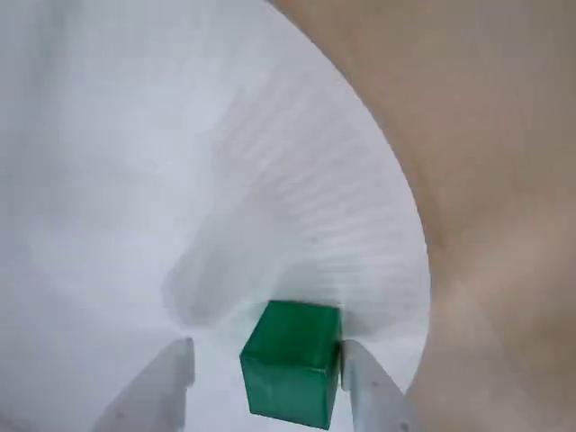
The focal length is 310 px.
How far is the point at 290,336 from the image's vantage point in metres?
0.093

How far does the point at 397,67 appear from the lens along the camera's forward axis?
7.4cm

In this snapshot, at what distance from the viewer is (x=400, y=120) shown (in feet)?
0.256

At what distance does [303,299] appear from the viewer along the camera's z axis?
0.103 meters
